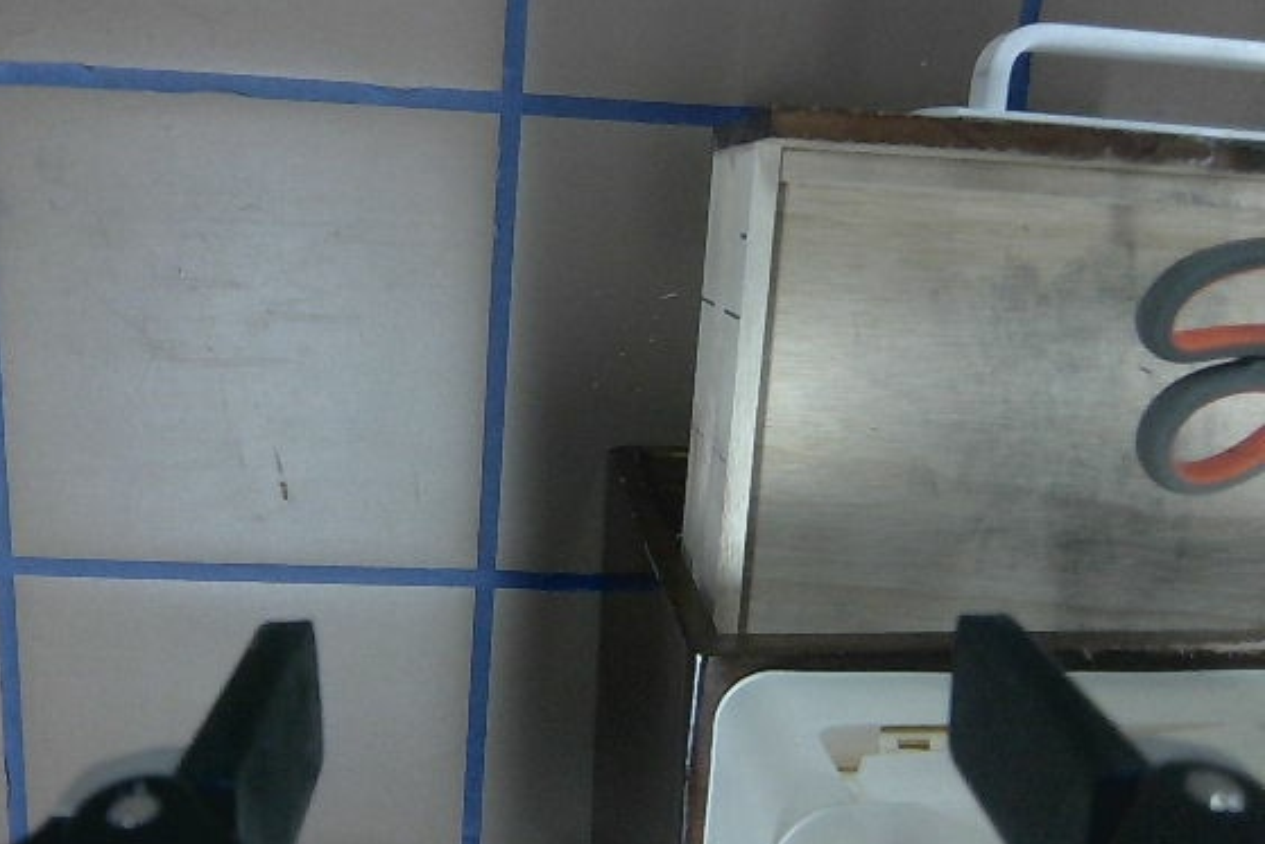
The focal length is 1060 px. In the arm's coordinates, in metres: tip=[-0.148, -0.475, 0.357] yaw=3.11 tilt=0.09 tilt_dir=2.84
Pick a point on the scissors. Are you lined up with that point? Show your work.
Scissors: at (1211, 265)
Where the gripper would land: (538, 283)
Offset right in the image ≈ 0.250 m
Offset up in the image ≈ 0.017 m
Image right, in the arm's axes = (cos(yaw), sin(yaw)) = (cos(3.11), sin(3.11)) = (-1.000, 0.032)
Image up, in the arm's axes = (-sin(yaw), cos(yaw)) = (-0.032, -1.000)
Move = offset right × image right + offset up × image up = 0.250 × (-1.000, 0.032) + 0.017 × (-0.032, -1.000) = (-0.251, -0.009) m
Target = tip + move = (-0.148, -0.475) + (-0.251, -0.009) = (-0.399, -0.484) m
Distance to move = √((-0.251)² + (-0.009)²) = 0.251 m
Lined up (within 0.02 m)? 0.251 ≥ 0.02, so no
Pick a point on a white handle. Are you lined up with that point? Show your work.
White handle: at (990, 96)
Where the gripper would land: (538, 283)
Offset right in the image ≈ 0.145 m
Offset up in the image ≈ 0.080 m
Image right, in the arm's axes = (cos(yaw), sin(yaw)) = (cos(3.11), sin(3.11)) = (-1.000, 0.032)
Image up, in the arm's axes = (-sin(yaw), cos(yaw)) = (-0.032, -1.000)
Move = offset right × image right + offset up × image up = 0.145 × (-1.000, 0.032) + 0.080 × (-0.032, -1.000) = (-0.148, -0.075) m
Target = tip + move = (-0.148, -0.475) + (-0.148, -0.075) = (-0.296, -0.550) m
Distance to move = √((-0.148)² + (-0.075)²) = 0.166 m
Lined up (within 0.02 m)? 0.166 ≥ 0.02, so no
